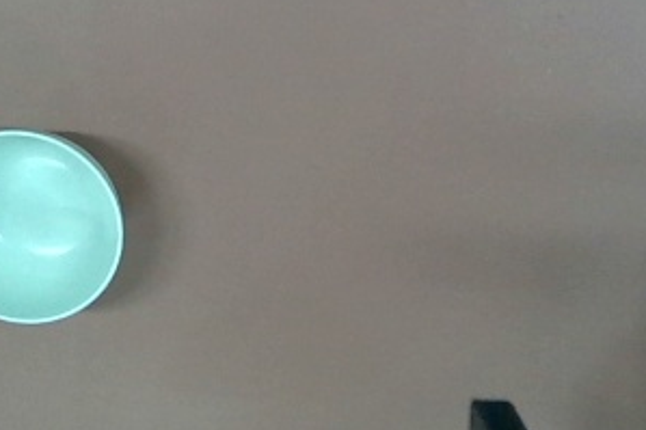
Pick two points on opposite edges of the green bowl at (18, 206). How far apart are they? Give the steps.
Real size ≈ 13.3 cm
Opposite edges: (21, 132), (21, 323)
Size in pixels = 323 − 132 = 191 px
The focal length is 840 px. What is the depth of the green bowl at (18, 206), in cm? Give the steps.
Depth = focal length × real size ÷ size in pixels = 840 × 13.3 ÷ 191 = 58.5 cm
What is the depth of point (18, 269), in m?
0.597
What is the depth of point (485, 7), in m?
0.565
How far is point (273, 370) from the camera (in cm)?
62.9
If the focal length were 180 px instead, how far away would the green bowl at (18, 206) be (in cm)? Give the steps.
Depth = focal length × real size ÷ size in pixels = 180 × 13.3 ÷ 191 = 12.5 cm
